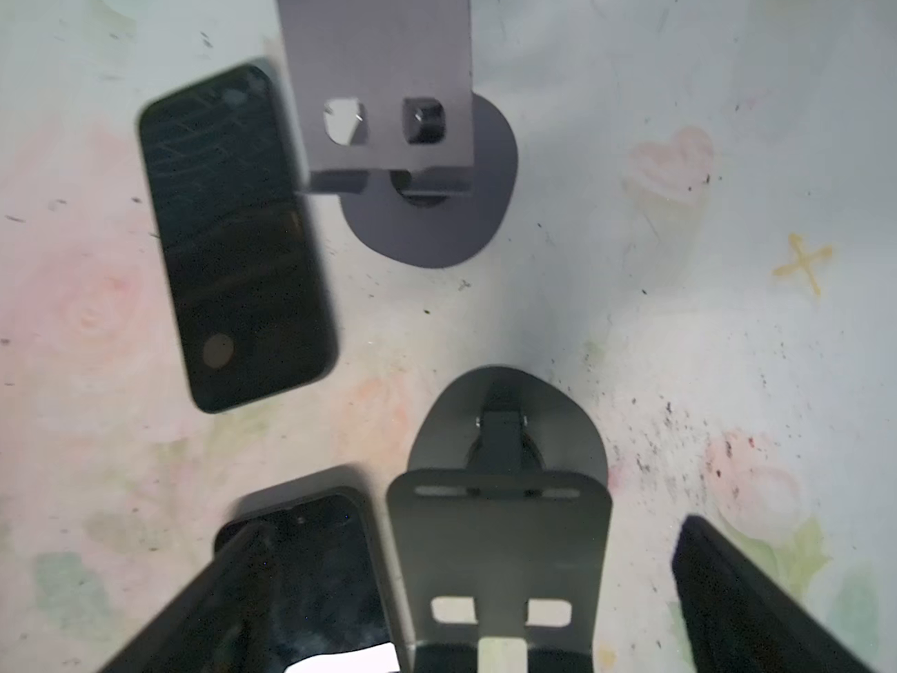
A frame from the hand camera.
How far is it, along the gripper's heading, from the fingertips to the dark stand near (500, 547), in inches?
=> About 0.7 in along the axis.
